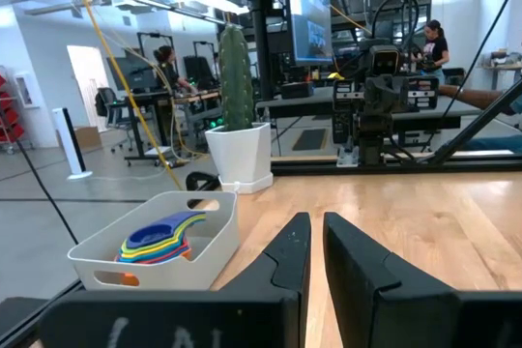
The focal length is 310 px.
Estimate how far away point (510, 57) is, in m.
4.786
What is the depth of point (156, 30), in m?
5.354
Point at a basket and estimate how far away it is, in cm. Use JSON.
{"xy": [183, 274], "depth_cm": 32.5}
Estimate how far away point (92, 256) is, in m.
0.356
